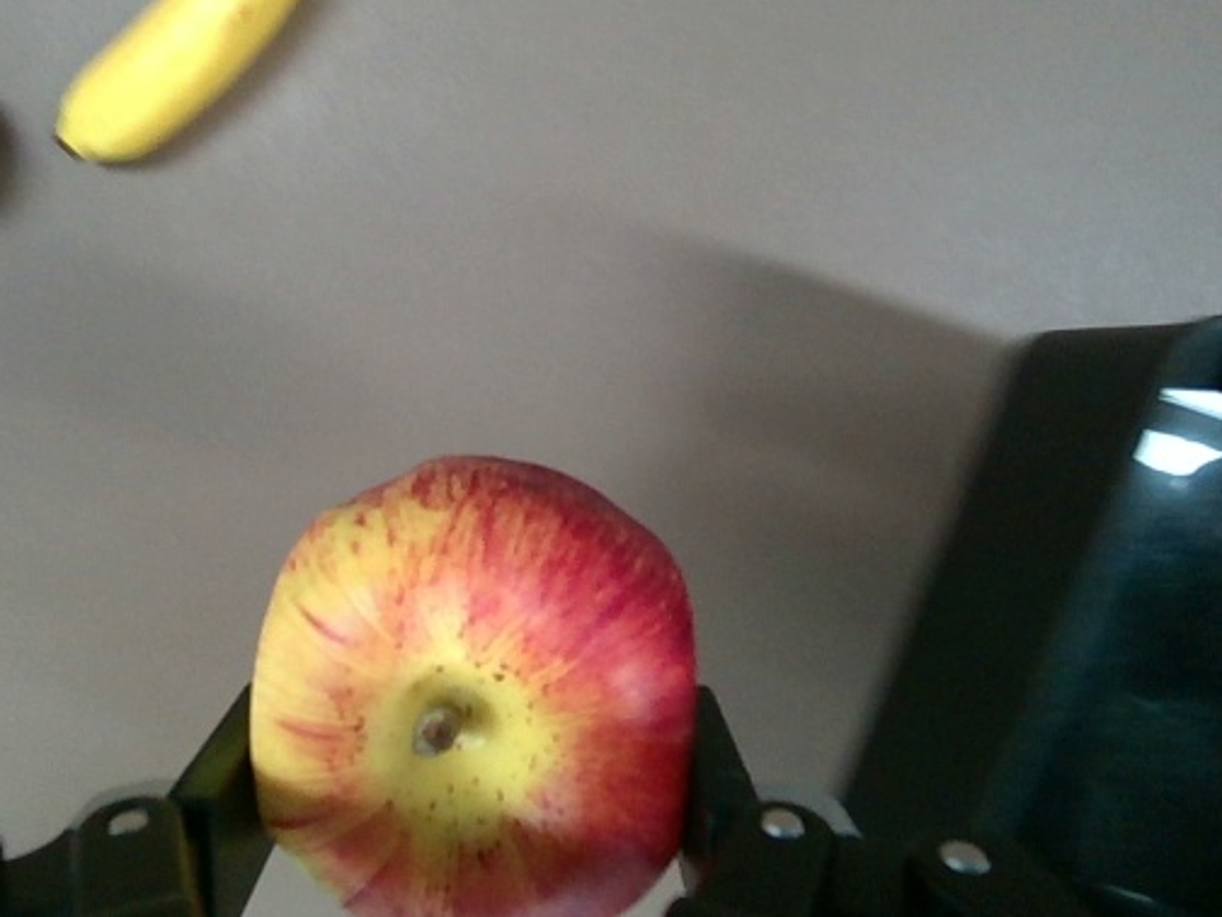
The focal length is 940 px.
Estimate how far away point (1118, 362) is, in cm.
31.2
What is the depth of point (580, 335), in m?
0.425
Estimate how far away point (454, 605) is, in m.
0.126
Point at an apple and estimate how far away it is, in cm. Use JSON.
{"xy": [474, 697], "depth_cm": 12.6}
